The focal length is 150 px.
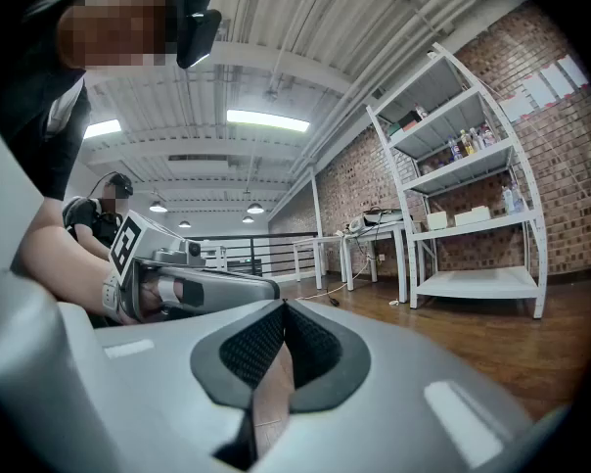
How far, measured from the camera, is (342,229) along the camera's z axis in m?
2.546

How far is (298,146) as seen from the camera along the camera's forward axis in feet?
9.298

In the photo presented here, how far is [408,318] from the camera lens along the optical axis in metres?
0.831

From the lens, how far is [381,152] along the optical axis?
1.682 m

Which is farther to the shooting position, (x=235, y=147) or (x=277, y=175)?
(x=277, y=175)

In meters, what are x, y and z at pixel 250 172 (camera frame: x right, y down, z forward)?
(-1.077, -1.509, 3.231)

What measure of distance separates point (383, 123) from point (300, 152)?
5.596 feet

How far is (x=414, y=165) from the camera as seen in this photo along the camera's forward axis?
127.5 cm

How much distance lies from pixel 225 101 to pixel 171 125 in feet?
3.710

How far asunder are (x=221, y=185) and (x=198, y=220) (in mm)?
1741

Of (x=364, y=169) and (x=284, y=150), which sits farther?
(x=284, y=150)

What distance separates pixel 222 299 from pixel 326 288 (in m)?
2.021

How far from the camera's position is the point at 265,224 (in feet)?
16.644

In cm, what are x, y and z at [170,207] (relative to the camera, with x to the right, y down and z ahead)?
(-422.6, -95.6, 402.5)

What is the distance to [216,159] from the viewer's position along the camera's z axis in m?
2.764

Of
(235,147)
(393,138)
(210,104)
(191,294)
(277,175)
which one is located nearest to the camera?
(191,294)

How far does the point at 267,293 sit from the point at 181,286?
2.85 inches

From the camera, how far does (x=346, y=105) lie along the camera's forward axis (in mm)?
1671

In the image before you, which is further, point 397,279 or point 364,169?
point 364,169

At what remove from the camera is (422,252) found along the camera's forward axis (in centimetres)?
125.8

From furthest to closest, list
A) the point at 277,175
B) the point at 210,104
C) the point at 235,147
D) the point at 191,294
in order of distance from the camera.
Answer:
the point at 277,175 → the point at 235,147 → the point at 210,104 → the point at 191,294

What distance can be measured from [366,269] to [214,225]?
15.096ft

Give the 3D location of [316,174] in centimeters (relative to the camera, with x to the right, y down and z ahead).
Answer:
(48.4, -139.4, 317.1)
